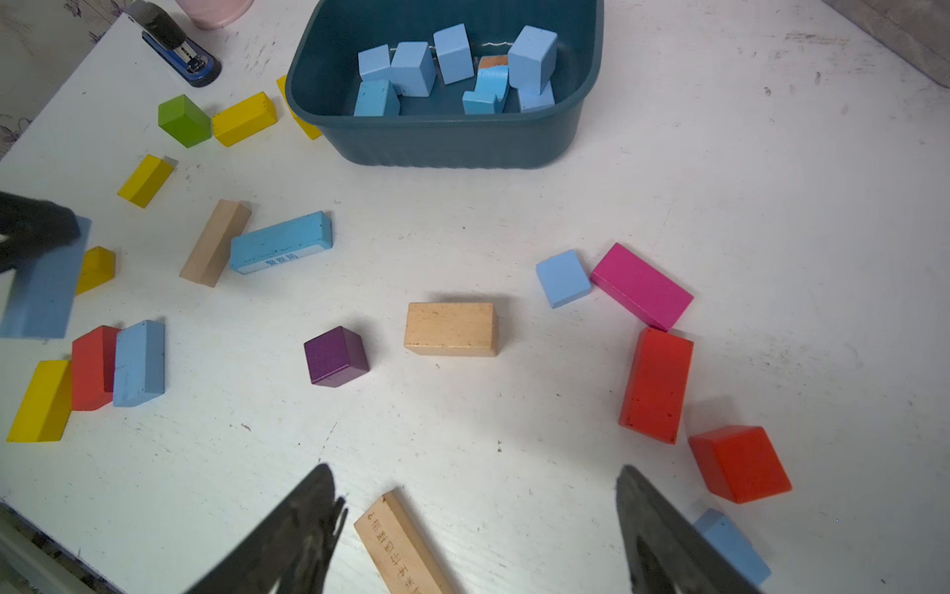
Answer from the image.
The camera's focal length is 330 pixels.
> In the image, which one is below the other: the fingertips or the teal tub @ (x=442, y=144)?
the fingertips
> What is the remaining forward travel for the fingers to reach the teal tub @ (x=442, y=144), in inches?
8.7 inches
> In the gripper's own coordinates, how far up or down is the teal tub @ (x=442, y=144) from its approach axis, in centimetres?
up 7.0 centimetres
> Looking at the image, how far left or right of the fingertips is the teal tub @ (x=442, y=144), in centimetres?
left 2.9 centimetres
